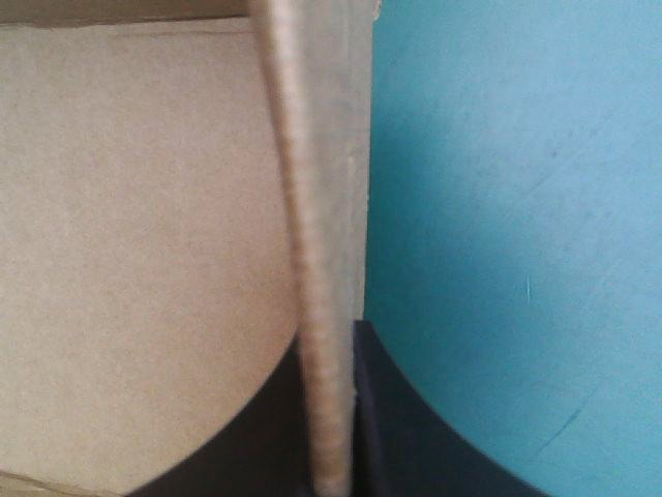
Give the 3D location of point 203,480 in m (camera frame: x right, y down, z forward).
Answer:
(-0.015, 0.030, 0.061)

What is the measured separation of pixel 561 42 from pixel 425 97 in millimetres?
57

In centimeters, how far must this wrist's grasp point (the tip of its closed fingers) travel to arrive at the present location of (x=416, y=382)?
12.1

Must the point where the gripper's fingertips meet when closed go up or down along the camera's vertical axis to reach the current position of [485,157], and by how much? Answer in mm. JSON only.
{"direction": "up", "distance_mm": 61}

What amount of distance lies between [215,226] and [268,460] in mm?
123

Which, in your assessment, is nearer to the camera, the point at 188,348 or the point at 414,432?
the point at 414,432

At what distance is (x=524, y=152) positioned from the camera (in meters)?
0.21

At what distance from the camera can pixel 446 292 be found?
0.740 ft

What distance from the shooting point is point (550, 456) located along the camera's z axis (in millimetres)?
217

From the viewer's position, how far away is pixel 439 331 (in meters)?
0.23

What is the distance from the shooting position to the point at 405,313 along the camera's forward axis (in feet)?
0.76

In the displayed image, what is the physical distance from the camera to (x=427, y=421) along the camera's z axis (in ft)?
0.26

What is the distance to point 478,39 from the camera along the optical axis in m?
0.22

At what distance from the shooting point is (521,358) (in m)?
0.22

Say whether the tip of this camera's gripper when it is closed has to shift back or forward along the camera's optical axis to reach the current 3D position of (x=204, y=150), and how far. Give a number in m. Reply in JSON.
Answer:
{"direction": "forward", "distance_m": 0.056}

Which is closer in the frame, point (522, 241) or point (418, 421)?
point (418, 421)

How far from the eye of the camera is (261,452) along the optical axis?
6.8 cm

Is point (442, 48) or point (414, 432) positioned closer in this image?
point (414, 432)

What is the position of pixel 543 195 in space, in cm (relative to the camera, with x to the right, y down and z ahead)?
(8.9, -1.2, 21.3)

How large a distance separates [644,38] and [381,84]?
10.3 centimetres

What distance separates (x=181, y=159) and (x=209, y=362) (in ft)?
0.25

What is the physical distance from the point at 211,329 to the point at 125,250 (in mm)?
43

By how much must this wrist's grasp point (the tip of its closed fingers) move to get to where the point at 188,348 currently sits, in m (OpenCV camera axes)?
(-0.054, 0.014, 0.069)

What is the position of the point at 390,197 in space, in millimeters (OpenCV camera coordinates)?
(27, -12, 230)

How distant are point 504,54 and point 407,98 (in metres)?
0.04
